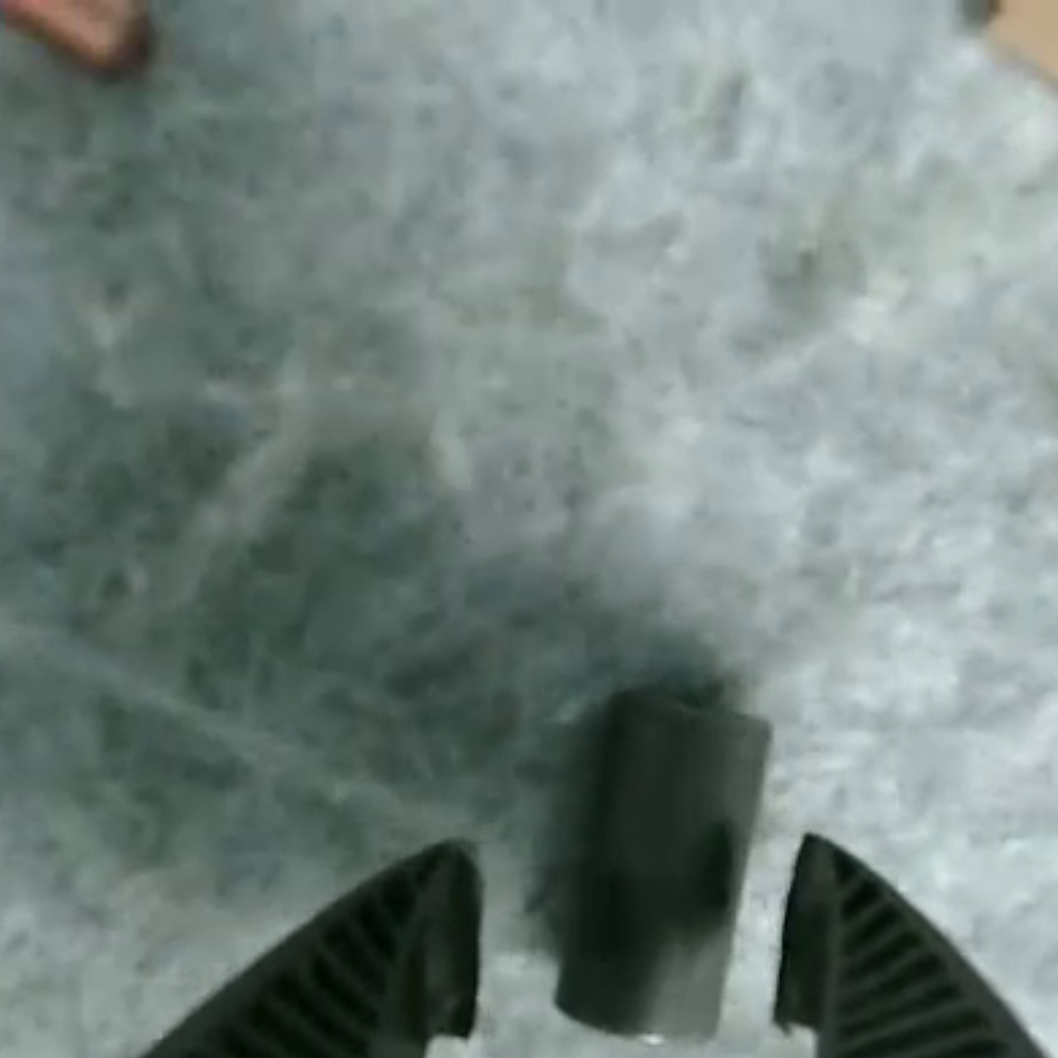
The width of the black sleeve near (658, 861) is 0.7 inches.
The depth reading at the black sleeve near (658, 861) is 4.8 inches.
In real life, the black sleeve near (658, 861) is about 1.3 inches long.
